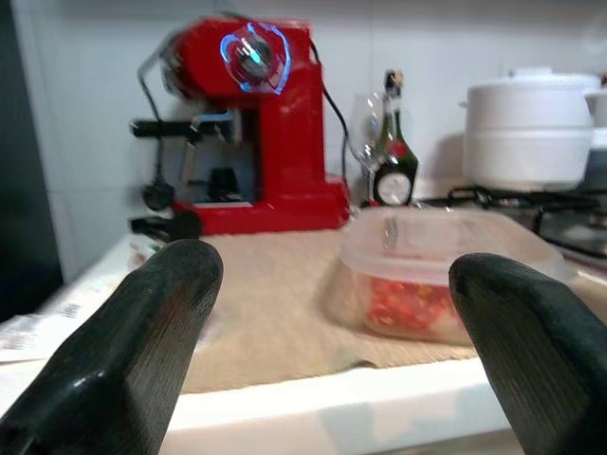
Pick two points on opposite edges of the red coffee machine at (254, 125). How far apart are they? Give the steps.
Actual span ≈ 27.6 cm
Endpoints: (247, 20), (262, 230)
Apparent span = √((262 - 247)² + (230 - 20)²) = 211 px
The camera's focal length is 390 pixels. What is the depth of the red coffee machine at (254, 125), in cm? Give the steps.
Distance from the camera = focal length · actual span / apparent span = 390 · 27.6 / 211 = 51.0 cm
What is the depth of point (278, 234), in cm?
54.4
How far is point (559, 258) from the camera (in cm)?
23.0
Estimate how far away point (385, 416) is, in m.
0.22
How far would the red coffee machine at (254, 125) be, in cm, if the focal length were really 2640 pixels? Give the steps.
Distance from the camera = focal length · actual span / apparent span = 2640 · 27.6 / 211 = 345.3 cm
